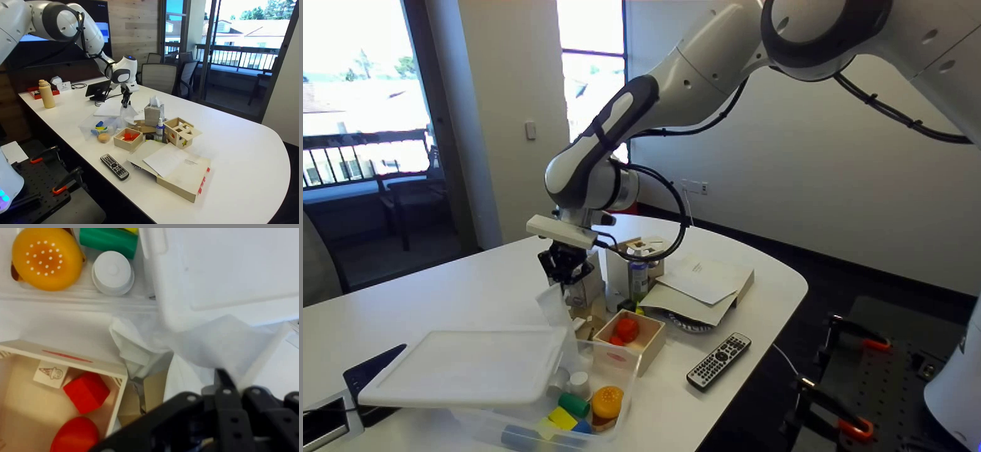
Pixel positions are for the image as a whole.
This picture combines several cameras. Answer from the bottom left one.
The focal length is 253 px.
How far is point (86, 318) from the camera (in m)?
0.320
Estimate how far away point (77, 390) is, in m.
0.292
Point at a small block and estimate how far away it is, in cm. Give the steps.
Location: (50, 373)
Edge pixels: (37, 369), (64, 378)
Size in the image = √((64 − 37)² + (378 − 369)²) = 28 px
Real size ≈ 3.1 cm
Distance from the camera = focal length × real size / size in the image = 253 × 3.1 / 28 = 28.0 cm
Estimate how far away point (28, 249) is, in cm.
25.5
